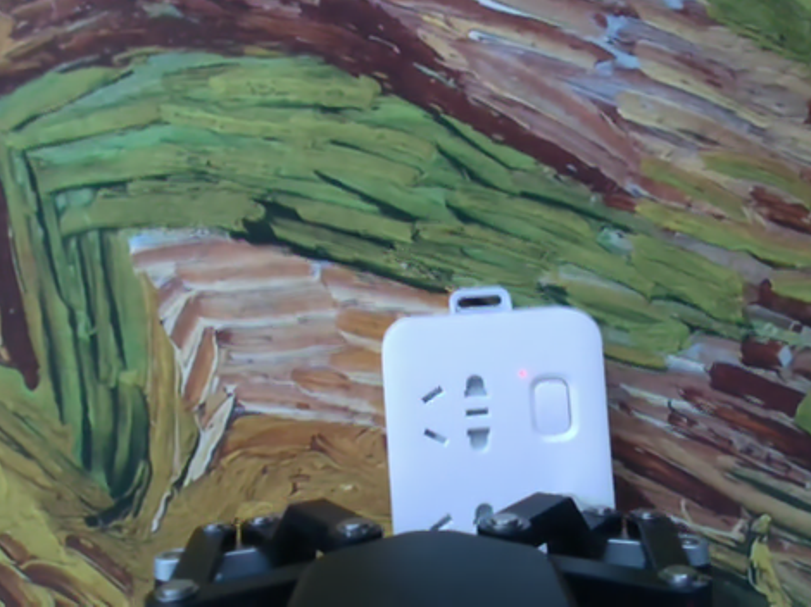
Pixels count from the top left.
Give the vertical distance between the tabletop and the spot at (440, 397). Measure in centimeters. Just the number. 2.8
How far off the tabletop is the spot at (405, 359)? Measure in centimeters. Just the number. 2.7
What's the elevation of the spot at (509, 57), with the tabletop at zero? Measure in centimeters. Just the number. 0.0
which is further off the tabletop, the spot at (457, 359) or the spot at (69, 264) spot at (457, 359)
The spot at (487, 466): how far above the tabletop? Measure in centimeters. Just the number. 2.8
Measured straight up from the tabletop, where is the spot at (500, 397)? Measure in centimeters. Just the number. 2.8
